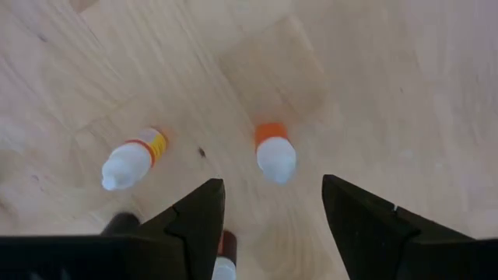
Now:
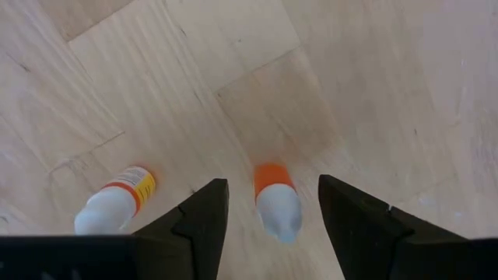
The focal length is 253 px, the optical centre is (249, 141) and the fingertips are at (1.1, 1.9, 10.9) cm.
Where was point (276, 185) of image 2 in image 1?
[273, 138]
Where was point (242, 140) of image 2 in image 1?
[242, 101]
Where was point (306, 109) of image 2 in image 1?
[300, 71]
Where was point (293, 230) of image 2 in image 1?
[288, 174]
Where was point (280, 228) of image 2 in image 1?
[276, 172]
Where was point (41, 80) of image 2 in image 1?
[58, 50]
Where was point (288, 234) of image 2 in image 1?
[283, 177]
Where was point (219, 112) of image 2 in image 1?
[220, 76]
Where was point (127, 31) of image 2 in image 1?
[133, 0]
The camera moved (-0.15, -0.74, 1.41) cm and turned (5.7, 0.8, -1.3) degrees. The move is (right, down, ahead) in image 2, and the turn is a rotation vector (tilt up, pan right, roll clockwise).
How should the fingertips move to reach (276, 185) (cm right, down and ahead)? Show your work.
Match in image 1: (273, 138)
Lens distortion: small
With the camera's turn undone = (273, 138) rotated by (-5.7, -0.8, 1.3) degrees = (269, 164)
Parallax in y = 164 - 185 = -21 px
Pixels from centre = 164 - 141 = 23 px
Depth = (focal length · move down - pixels from centre · move ahead) / parallax = (253 · (-0.74) - 23 · 1.41) / (-21) = (-187.22 - 32.43) / (-21) = -219.65 / (-21) = 10.5 cm
Right of the camera = (x - centre x) · depth / focal length = (276 - 249) · 10.5 / 253 = 1.1 cm
Down from the camera = (y - centre y) · depth / focal length = (185 - 141) · 10.5 / 253 = 1.8 cm
From the fingertips = (right, down, depth) - fingertips = (1.1, 1.8, 10.5) - (1.1, 1.9, 10.9) = (0.0, -0.1, -0.4) cm
Would closing now pinch that exact spot? yes
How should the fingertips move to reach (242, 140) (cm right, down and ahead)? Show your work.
Match in image 1: (242, 101)
Lens distortion: small
With the camera's turn undone = (242, 101) rotated by (-5.7, -0.8, 1.3) degrees = (239, 126)
Parallax in y = 126 - 140 = -14 px
Pixels from centre = 126 - 141 = -15 px
Depth = (focal length · move down - pixels from centre · move ahead) / parallax = (253 · (-0.74) - (-15) · 1.41) / (-14) = (-187.22 - (-21.15)) / (-14) = -166.07 / (-14) = 11.9 cm
Right of the camera = (x - centre x) · depth / focal length = (242 - 249) · 11.9 / 253 = -0.3 cm
Down from the camera = (y - centre y) · depth / focal length = (140 - 141) · 11.9 / 253 = 0.0 cm
From the fingertips = (right, down, depth) - fingertips = (-0.3, 0.0, 11.9) - (1.1, 1.9, 10.9) = (-1.4, -1.9, 1.0) cm
Would closing now pinch that exact spot? no
